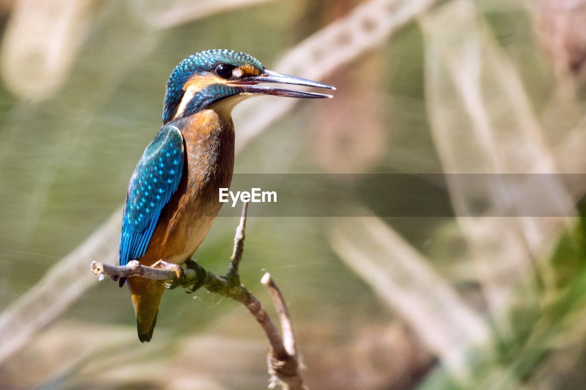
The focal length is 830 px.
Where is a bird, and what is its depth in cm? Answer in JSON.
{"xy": [188, 167], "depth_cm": 34.4}
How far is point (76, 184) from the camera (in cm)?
41.3
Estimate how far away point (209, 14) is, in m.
0.419
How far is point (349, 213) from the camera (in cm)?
43.0
